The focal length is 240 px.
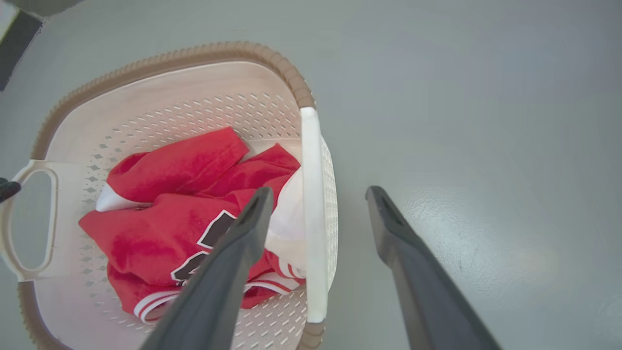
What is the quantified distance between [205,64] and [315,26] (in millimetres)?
203

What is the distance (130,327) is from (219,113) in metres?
0.223

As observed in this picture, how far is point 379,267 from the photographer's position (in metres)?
0.253

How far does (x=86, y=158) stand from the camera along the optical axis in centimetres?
26.3

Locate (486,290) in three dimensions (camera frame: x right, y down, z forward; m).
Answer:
(0.167, 0.113, 0.222)

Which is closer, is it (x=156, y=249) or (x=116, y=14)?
(x=156, y=249)

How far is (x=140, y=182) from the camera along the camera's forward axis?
257 mm

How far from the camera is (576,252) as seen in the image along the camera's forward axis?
206 millimetres

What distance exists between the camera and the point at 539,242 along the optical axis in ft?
0.707

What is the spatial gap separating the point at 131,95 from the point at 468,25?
36.5cm

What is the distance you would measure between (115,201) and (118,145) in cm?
7.4

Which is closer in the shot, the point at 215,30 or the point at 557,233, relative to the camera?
the point at 557,233

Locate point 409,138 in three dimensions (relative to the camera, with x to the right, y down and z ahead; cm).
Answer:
(11.0, -3.8, 26.4)

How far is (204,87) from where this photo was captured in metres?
0.211

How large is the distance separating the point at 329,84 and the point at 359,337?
29.0 cm

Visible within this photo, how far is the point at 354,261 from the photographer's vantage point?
10.25 inches

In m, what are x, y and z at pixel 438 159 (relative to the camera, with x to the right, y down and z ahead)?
(0.136, -0.015, 0.252)

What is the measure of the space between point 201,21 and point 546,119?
48.4 cm

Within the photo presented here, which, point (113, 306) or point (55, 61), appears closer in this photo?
point (113, 306)

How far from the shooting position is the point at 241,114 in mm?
251

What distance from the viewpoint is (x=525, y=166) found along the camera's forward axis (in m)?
0.229
